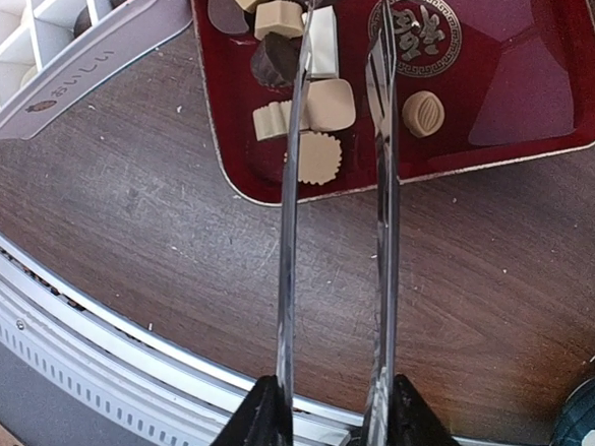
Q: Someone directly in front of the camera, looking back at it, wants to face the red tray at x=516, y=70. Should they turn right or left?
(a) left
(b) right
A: a
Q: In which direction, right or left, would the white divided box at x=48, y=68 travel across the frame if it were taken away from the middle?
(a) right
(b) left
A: b
